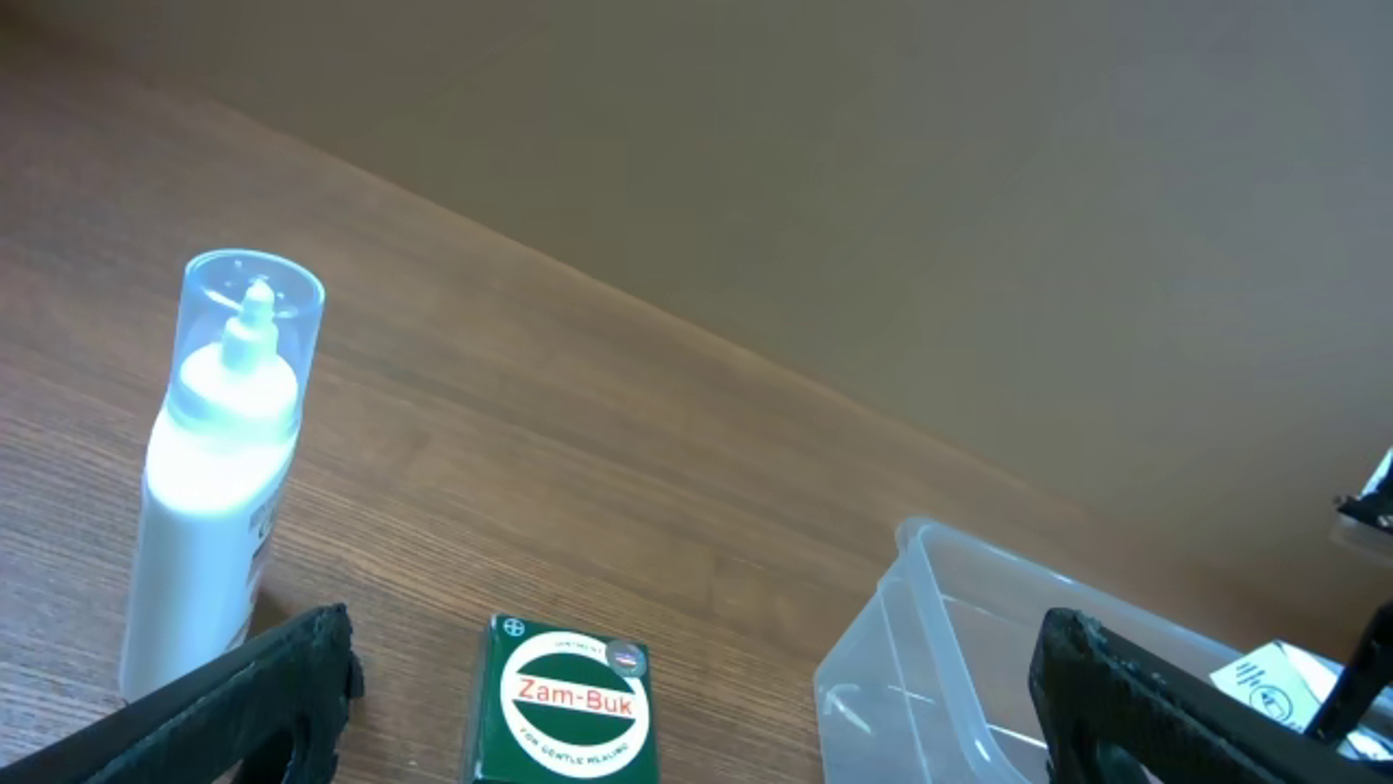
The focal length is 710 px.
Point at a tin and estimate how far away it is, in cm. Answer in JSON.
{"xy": [564, 697], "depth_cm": 24.4}
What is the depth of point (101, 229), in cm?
36.6
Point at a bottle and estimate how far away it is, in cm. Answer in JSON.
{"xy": [207, 501], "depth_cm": 16.0}
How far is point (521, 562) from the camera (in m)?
0.319
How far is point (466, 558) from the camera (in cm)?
30.7
